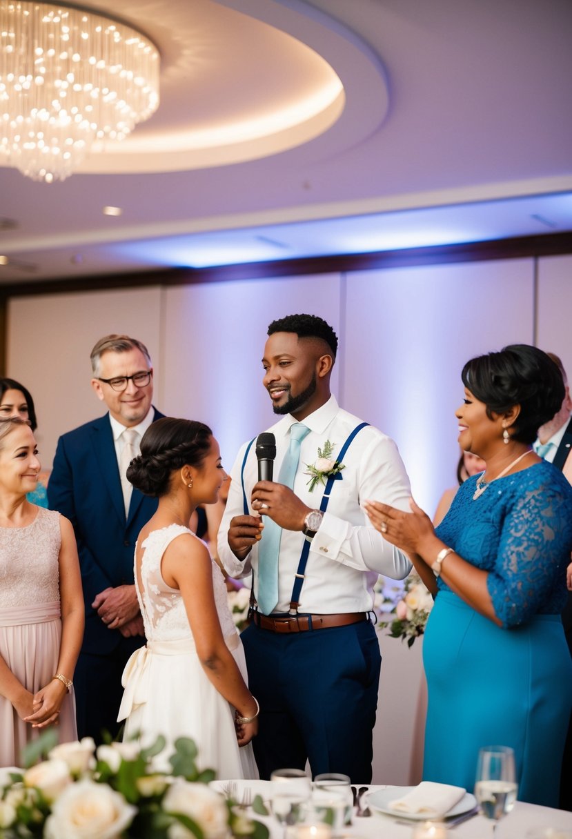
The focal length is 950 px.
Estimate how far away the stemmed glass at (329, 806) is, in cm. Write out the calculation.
Edges: (334, 773), (334, 832)
Real span: about 9.7 cm
Span in pixels = 832 - 773 = 59 px
Distance from the camera = focal length * real span / span in pixels = 950 * 9.7 / 59 = 156.2 cm
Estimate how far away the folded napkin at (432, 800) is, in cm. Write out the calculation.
Edges: (390, 808), (465, 790)
Real span: about 15.5 cm
Span in pixels = sqrt((465 - 390)^2 + (808 - 790)^2) = 77 px
Distance from the camera = focal length * real span / span in pixels = 950 * 15.5 / 77 = 191.2 cm
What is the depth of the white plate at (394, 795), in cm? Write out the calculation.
Edges: (365, 801), (475, 807)
Real span: about 22.5 cm
Span in pixels = sqrt((475 - 365)^2 + (807 - 801)^2) = 110 px
Distance from the camera = focal length * real span / span in pixels = 950 * 22.5 / 110 = 194.3 cm
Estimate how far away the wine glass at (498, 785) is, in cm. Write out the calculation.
Edges: (495, 746), (495, 836)
Real span: about 15.4 cm
Span in pixels = 836 - 746 = 90 px
Distance from the camera = focal length * real span / span in pixels = 950 * 15.4 / 90 = 162.6 cm
